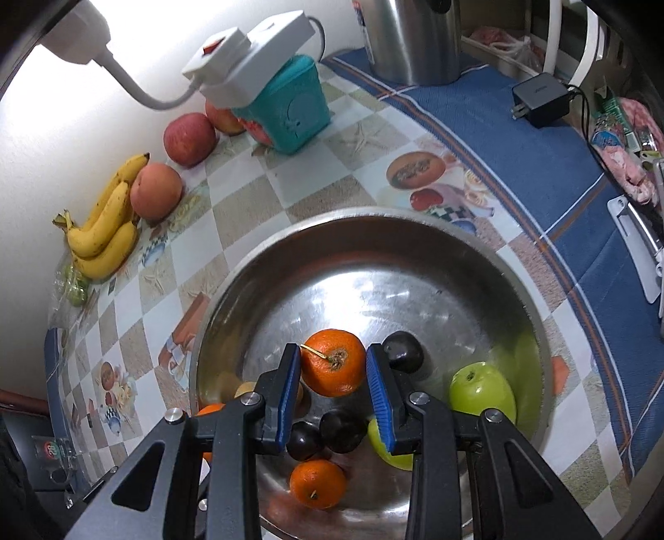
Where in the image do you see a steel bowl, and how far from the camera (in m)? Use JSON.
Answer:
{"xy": [415, 233], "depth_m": 0.147}

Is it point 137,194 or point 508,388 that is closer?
point 508,388

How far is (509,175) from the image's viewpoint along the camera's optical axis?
16.4 centimetres

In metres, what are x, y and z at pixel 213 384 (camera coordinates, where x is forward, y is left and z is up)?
(0.162, 0.085, -0.073)

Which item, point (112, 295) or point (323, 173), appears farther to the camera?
point (112, 295)

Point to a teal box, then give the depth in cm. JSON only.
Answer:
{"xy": [291, 112], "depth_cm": 18.9}

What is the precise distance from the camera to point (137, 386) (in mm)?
211

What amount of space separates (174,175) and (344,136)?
0.203 m

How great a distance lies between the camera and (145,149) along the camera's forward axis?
27.9 centimetres

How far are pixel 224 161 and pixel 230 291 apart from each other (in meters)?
0.190

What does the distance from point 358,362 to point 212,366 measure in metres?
0.109

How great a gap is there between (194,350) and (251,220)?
0.122 metres

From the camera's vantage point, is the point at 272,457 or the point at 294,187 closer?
the point at 272,457

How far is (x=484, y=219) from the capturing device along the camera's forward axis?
160 millimetres

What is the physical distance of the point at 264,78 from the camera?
144 mm

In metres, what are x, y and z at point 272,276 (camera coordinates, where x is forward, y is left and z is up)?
(0.175, 0.041, 0.007)

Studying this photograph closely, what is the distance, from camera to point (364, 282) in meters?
0.173

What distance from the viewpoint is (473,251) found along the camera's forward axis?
0.129 m

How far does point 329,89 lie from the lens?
0.256 metres
